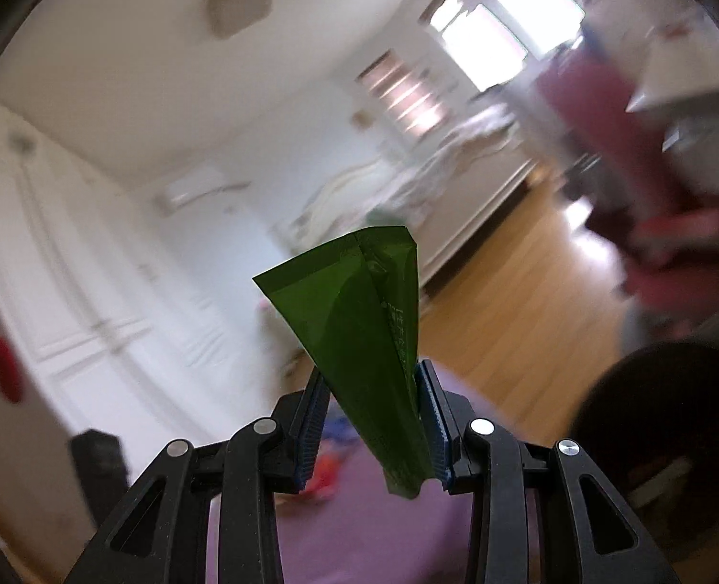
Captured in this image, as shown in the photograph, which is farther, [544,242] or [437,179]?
[437,179]

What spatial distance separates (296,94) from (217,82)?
1498mm

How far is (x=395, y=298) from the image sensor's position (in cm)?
11.0

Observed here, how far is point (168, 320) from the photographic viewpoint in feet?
4.340

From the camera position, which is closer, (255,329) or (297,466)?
(297,466)

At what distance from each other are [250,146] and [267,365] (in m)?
2.810

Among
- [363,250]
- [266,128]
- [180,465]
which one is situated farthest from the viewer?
[266,128]

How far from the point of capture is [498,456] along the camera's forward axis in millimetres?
65

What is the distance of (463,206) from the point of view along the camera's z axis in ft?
6.293

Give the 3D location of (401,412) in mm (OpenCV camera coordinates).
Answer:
(19, 54, 123)

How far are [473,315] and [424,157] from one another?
3.221m

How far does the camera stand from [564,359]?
0.849 metres

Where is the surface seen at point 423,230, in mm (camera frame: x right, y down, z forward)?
(402, -388, 1815)

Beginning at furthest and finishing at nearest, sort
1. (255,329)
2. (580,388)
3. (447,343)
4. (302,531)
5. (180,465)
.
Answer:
1. (255,329)
2. (447,343)
3. (580,388)
4. (302,531)
5. (180,465)

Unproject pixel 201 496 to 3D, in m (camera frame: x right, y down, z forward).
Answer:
(-0.047, 0.059, 0.062)

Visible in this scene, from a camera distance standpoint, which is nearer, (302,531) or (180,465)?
(180,465)

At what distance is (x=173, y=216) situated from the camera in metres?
2.598

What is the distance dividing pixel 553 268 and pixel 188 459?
1586mm

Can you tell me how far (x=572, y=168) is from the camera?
499mm

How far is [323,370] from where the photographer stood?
0.380 ft

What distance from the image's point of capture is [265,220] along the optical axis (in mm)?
3539

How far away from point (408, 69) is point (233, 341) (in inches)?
164.27

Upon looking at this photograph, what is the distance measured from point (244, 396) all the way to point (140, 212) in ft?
7.347
